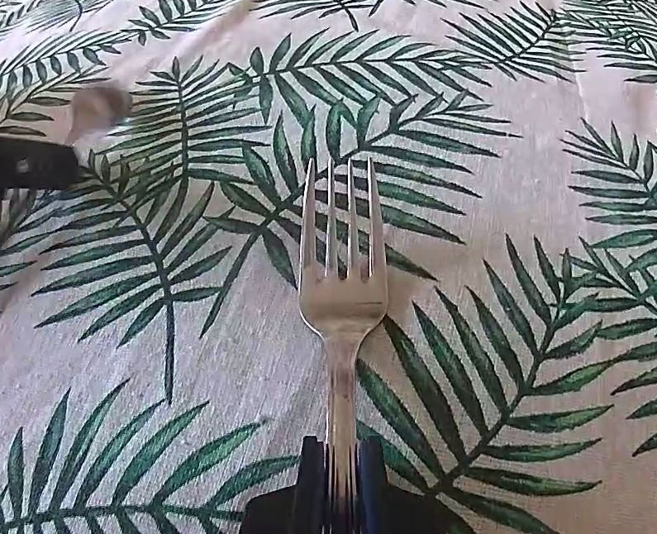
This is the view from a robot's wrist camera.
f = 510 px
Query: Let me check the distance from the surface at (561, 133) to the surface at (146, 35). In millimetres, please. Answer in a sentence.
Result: A string stretched from the surface at (561, 133) to the surface at (146, 35) would measure 238 millimetres.
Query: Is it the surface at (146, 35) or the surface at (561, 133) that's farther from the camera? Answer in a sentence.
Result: Ranking the surface at (146, 35) and the surface at (561, 133) by depth, the farther comes out as the surface at (146, 35).
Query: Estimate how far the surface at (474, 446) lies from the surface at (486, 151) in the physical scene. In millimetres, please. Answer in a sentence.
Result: The distance separating the surface at (486, 151) and the surface at (474, 446) is roughly 117 millimetres.
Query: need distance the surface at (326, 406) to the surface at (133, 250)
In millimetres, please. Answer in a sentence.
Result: The vector from the surface at (326, 406) to the surface at (133, 250) has a length of 90 millimetres.
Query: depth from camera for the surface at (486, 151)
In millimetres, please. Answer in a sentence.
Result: The surface at (486, 151) lies at roughly 191 millimetres from the camera.
